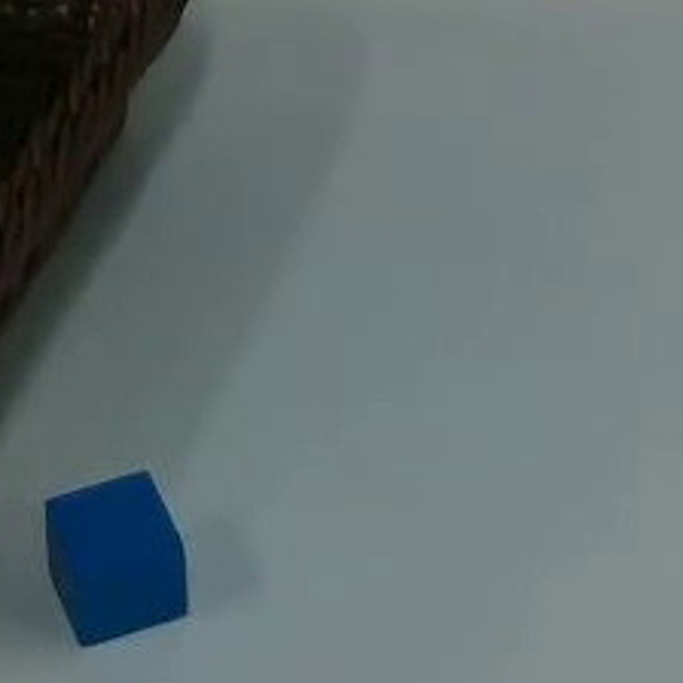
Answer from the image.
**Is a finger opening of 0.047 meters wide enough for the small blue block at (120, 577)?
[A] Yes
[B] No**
[A]

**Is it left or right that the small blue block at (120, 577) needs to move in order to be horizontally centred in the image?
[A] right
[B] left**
[A]

